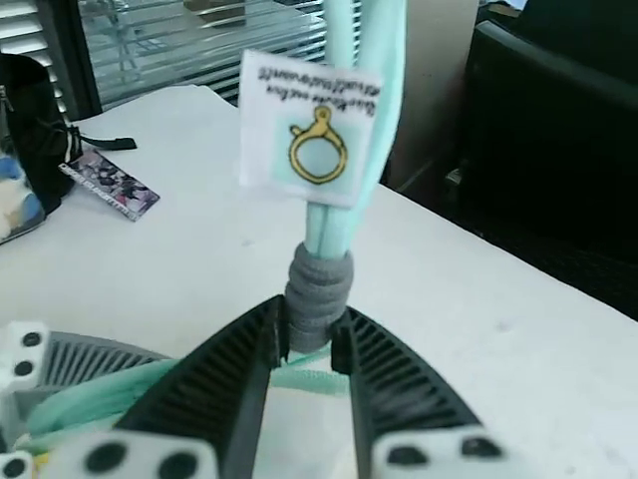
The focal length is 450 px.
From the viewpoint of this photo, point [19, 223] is 44.5 cm away.
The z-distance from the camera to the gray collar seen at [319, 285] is 12.3 cm.
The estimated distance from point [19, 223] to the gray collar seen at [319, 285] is 44.2 cm.
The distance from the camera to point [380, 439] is 8.2 cm.
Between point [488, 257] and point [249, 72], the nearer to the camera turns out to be point [249, 72].
